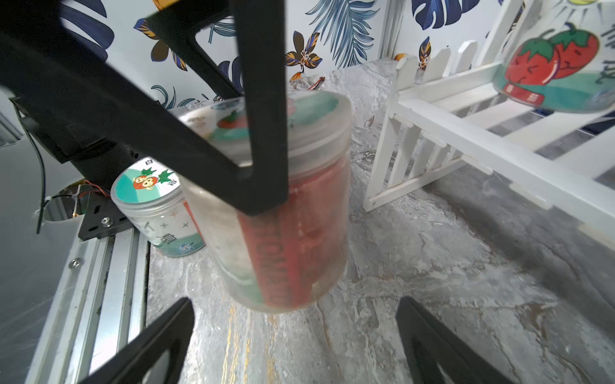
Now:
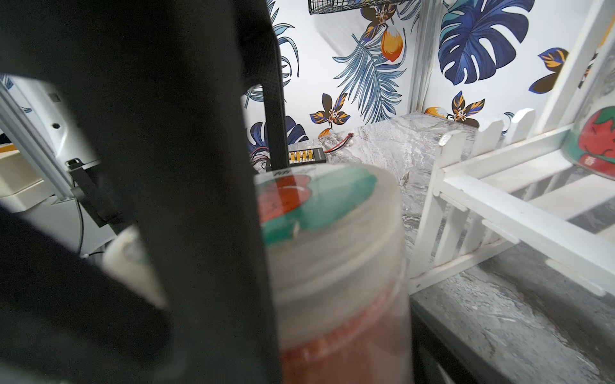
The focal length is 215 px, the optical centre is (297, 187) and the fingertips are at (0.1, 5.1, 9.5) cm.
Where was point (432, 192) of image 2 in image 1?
[388, 115]
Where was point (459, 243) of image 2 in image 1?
[408, 170]
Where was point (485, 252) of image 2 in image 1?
[428, 177]
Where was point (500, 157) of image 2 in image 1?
[446, 85]
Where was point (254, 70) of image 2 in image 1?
out of view
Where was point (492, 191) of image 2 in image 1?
[435, 110]
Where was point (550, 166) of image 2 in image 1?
[482, 94]
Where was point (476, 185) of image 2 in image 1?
[423, 105]
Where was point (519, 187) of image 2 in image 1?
[457, 108]
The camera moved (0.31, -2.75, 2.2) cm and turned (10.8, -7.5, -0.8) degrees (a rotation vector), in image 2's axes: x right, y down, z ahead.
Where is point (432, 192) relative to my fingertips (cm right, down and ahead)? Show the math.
Same point in image 1: (388, 115)
Lens distortion: small, but non-square pixels can throw off triangulation
Depth ≈ 17.3 cm
Right of the camera = (x - centre x) · depth / focal length = (432 - 297) · 17.3 / 215 = 10.9 cm
Down from the camera = (y - centre y) · depth / focal length = (192 - 187) · 17.3 / 215 = 0.4 cm
Offset = (right, down, depth) - fingertips = (10.9, 0.4, 17.3) - (0.1, 5.1, 9.5) = (10.8, -4.7, 7.8) cm
Between the fingers? no
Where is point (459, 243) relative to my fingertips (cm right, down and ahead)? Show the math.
Same point in image 1: (408, 170)
Lens distortion: small, but non-square pixels can throw off triangulation
Depth ≈ 25.3 cm
Right of the camera ≈ 19.1 cm
Down from the camera ≈ 6.1 cm
Offset = (right, down, depth) - fingertips = (19.1, 6.1, 25.3) - (0.1, 5.1, 9.5) = (19.0, 1.0, 15.8) cm
Between the fingers? no
